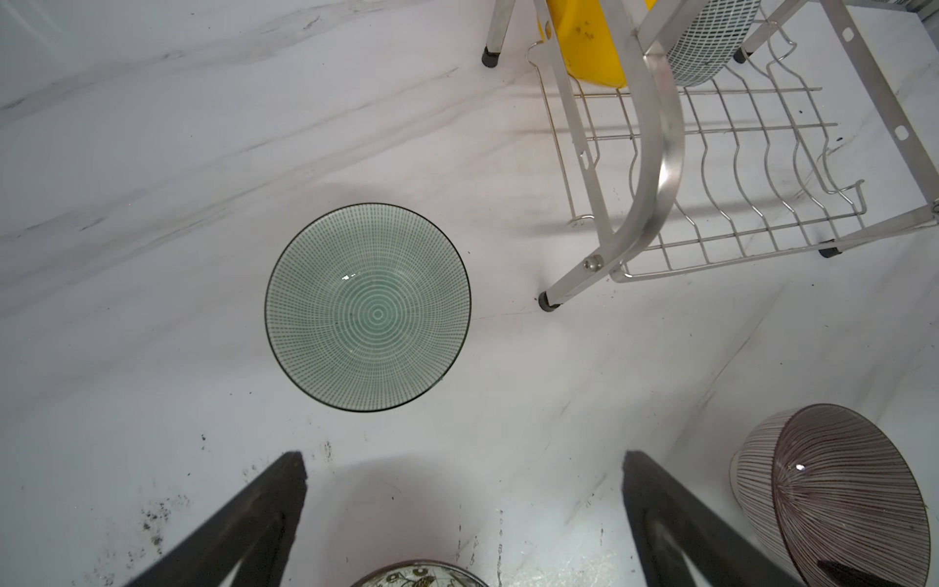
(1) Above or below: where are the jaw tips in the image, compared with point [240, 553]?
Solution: Above.
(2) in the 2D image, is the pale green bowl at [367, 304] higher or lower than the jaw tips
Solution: Higher.
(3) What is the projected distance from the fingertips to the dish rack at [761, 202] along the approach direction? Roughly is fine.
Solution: About 27 centimetres.
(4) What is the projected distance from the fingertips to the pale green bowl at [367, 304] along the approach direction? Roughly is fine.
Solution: About 14 centimetres.
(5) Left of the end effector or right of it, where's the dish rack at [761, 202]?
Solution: Right.
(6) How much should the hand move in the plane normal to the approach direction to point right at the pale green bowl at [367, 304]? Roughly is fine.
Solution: Left 7 centimetres, down 3 centimetres.
